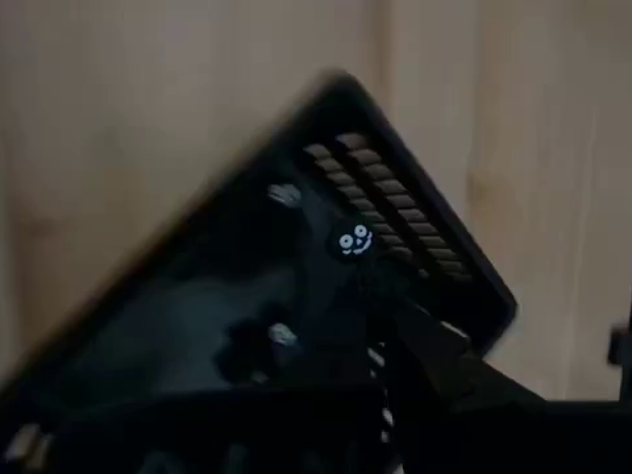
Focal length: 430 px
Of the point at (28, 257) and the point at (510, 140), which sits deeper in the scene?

point at (510, 140)

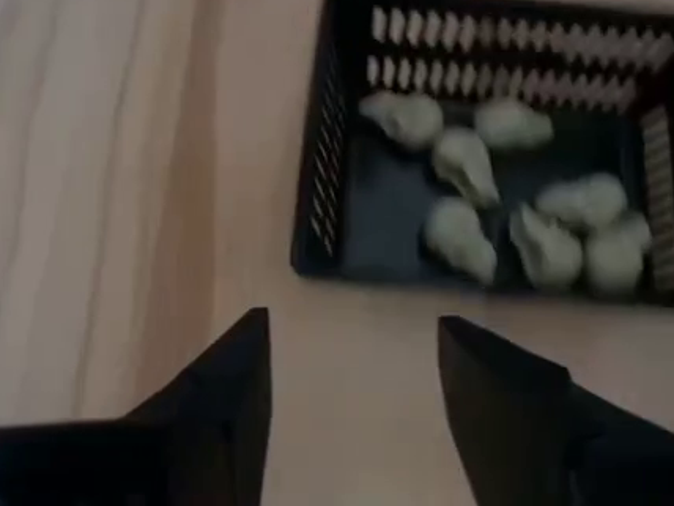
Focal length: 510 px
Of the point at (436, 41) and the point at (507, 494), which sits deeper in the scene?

point at (436, 41)

